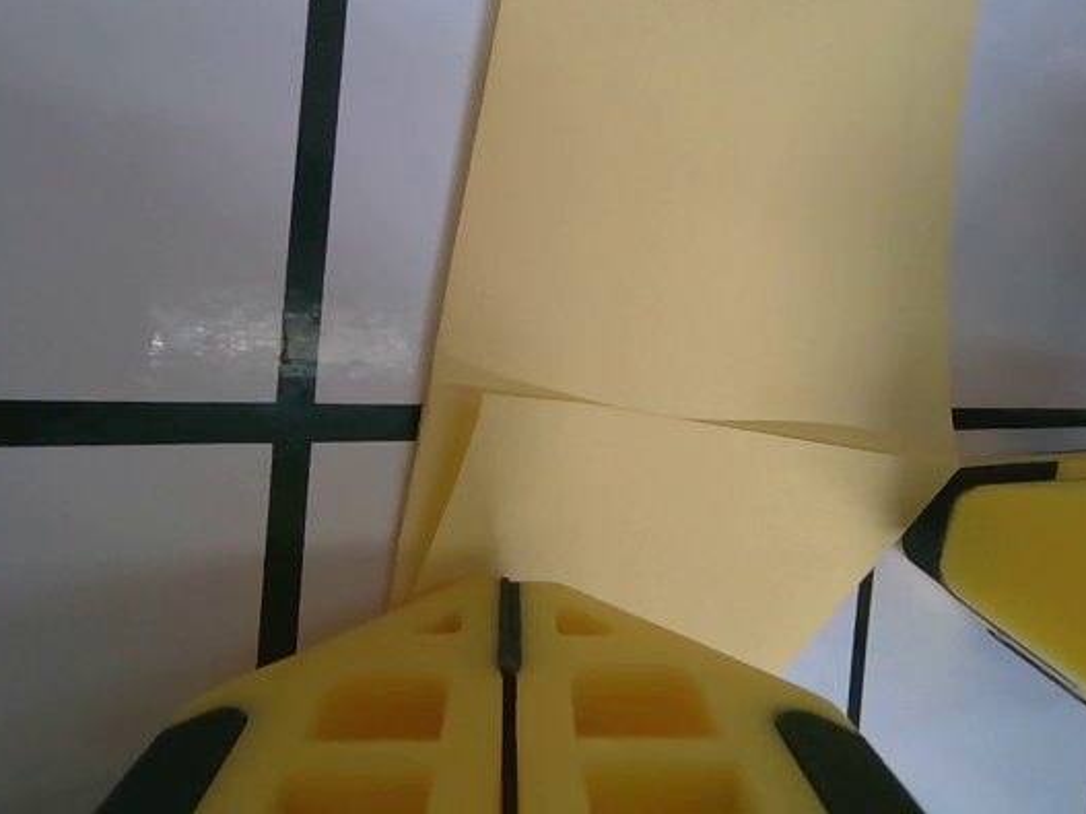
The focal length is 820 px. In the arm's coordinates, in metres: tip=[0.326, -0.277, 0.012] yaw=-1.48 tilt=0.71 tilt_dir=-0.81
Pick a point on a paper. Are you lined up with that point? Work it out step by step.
Paper: pixel (730, 176)
Where the gripper would land, going straight down: (496, 612)
Error right in the picture ≈ 0.038 m
Error up in the picture ≈ 0.054 m
Picture right, in the arm's axes = (cos(yaw), sin(yaw)) = (cos(-1.48), sin(-1.48)) = (0.091, -0.996)
Picture up, in the arm's axes = (-sin(yaw), cos(yaw)) = (0.996, 0.091)
Move = error right · picture right + error up · picture up = 0.038 · (0.091, -0.996) + 0.054 · (0.996, 0.091) = (0.057, -0.033) m
New position = tip + move = (0.326, -0.277) + (0.057, -0.033) = (0.383, -0.310) m
Length of the move = √(0.057² + (-0.033)²) = 0.066 m
Lined up (within 0.02 m)? 0.066 ≥ 0.02, so no
